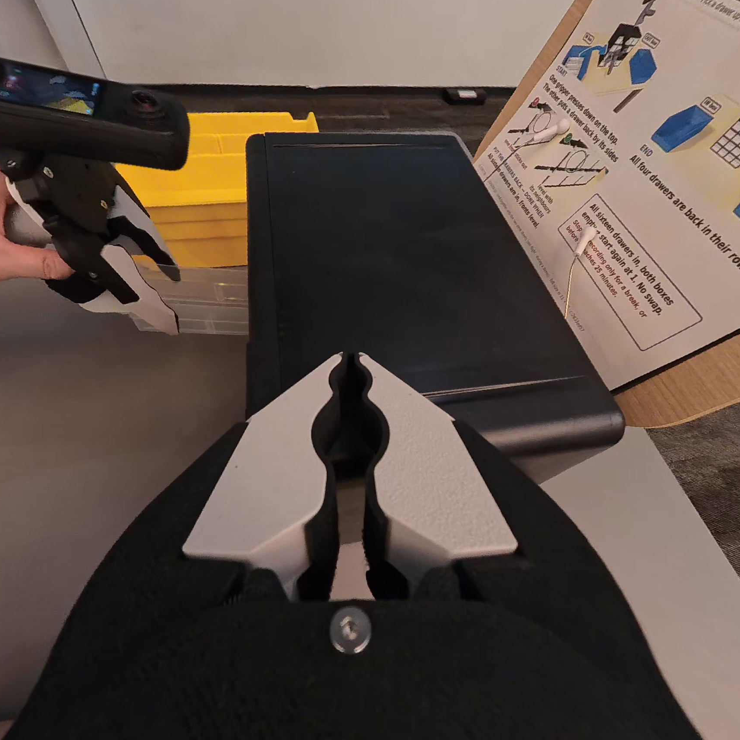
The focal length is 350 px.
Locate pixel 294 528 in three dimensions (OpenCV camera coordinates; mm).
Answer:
(-15, 31, 66)

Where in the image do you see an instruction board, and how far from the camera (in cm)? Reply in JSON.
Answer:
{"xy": [642, 158], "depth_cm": 25.4}

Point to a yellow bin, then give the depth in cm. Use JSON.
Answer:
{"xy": [214, 185], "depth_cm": 57.0}

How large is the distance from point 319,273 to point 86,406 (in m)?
0.331

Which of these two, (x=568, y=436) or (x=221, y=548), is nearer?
(x=221, y=548)

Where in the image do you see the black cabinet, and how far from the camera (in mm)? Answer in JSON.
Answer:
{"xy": [390, 248], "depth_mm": 201}

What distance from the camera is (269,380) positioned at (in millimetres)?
147

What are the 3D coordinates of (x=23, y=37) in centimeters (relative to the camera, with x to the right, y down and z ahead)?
(-179.1, -171.4, 181.1)

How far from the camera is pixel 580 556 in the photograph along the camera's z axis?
0.064m

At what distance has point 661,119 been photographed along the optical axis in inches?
9.68

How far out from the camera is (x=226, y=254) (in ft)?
1.523

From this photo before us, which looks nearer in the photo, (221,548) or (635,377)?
(221,548)

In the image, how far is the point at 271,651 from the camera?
46 mm

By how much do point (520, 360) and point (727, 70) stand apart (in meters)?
0.222

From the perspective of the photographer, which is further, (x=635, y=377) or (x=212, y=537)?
(x=635, y=377)

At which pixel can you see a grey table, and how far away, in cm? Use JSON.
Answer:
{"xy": [74, 420], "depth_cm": 34.3}

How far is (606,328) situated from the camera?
258 millimetres

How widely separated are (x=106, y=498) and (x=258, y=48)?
290.2cm

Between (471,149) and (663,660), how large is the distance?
260.1cm

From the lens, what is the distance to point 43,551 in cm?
27.8

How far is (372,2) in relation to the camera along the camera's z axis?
7.254ft
